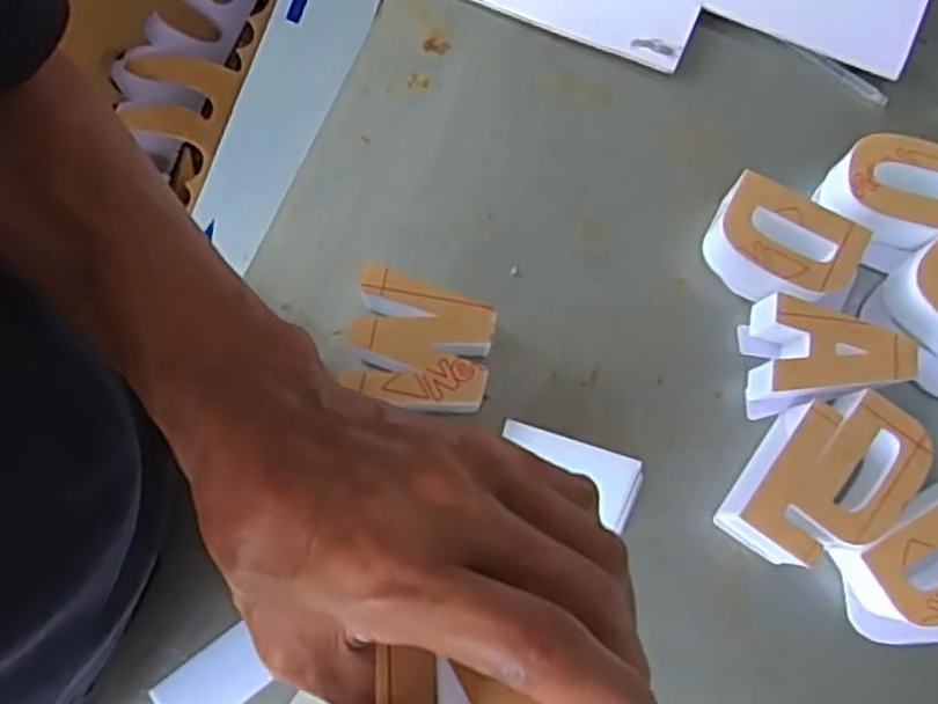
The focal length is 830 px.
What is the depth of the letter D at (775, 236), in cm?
50.7
